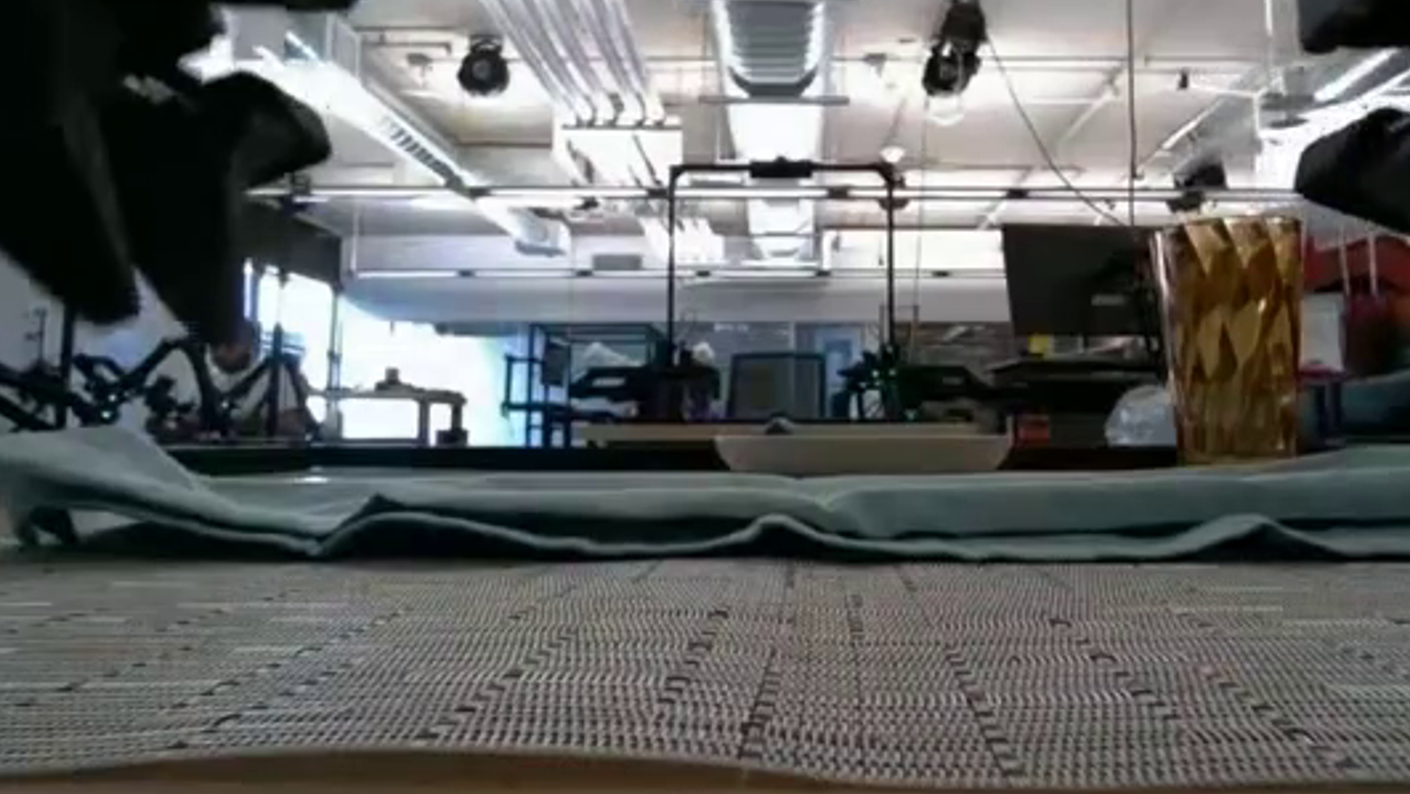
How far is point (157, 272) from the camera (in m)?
0.260
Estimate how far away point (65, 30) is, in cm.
20.1
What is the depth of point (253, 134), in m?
0.279
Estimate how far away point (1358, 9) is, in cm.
23.5
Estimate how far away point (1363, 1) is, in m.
0.231
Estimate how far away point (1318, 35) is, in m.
0.251
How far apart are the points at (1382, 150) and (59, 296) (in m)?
0.406
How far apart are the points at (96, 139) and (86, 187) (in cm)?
1.5
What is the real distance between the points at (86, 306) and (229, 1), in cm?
11.2
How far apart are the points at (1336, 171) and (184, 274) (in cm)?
37.7
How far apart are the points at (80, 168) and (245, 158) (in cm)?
7.5
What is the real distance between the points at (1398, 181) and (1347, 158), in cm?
2.8
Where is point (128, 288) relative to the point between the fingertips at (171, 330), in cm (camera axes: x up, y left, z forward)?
1.0, -0.5, -2.2
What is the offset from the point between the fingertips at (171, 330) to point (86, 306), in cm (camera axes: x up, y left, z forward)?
0.6, 0.3, -2.5
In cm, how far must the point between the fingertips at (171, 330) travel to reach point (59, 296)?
2.9
